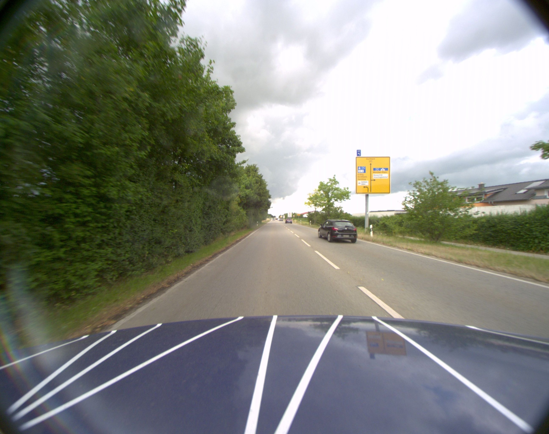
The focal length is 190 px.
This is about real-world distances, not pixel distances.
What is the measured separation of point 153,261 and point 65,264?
237cm

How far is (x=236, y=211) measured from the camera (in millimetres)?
18357

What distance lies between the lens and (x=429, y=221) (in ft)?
34.9

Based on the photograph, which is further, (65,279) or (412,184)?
(412,184)

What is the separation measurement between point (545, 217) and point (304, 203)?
28.5m

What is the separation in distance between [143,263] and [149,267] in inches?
7.1

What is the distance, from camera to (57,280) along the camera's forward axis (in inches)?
135

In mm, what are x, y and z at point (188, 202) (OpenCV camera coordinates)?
(-3615, -675, 7973)

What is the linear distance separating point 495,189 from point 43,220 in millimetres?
41582

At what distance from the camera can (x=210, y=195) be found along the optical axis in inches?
434

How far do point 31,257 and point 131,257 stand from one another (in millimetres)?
2247

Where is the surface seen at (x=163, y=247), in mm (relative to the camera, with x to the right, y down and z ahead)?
(-3725, 936, 6406)

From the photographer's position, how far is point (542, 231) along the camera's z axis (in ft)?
31.9

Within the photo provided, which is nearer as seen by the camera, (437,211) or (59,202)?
(59,202)

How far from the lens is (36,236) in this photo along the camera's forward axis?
296 centimetres

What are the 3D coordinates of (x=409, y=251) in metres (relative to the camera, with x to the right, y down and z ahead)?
(6.20, 1.49, 8.93)

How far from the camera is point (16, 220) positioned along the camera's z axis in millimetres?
2624

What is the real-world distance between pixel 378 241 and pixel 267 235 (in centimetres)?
893

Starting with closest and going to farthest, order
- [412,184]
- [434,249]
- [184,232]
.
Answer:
[184,232] → [434,249] → [412,184]

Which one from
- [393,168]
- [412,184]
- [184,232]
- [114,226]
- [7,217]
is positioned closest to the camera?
[7,217]

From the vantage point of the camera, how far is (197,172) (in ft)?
30.1

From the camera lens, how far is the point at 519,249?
34.3 feet

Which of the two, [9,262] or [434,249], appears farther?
[434,249]
